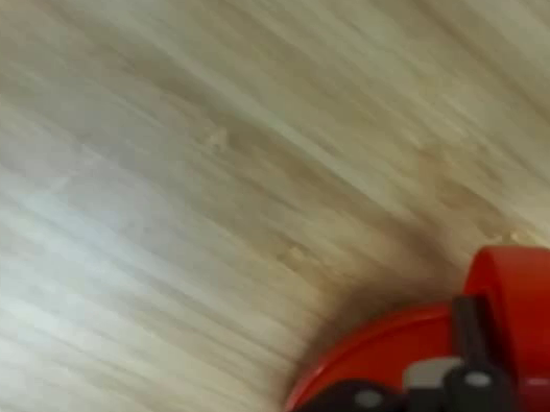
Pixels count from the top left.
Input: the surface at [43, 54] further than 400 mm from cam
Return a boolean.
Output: False
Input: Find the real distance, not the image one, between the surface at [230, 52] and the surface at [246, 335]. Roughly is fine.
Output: Approx. 80 mm.
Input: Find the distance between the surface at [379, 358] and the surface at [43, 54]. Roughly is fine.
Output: Approx. 104 mm.
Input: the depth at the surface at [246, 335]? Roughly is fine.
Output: Approx. 215 mm.
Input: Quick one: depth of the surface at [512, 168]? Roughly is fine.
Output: Approx. 191 mm.
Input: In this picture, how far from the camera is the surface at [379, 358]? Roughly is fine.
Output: Approx. 191 mm.
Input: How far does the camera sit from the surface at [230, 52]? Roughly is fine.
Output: Approx. 176 mm.
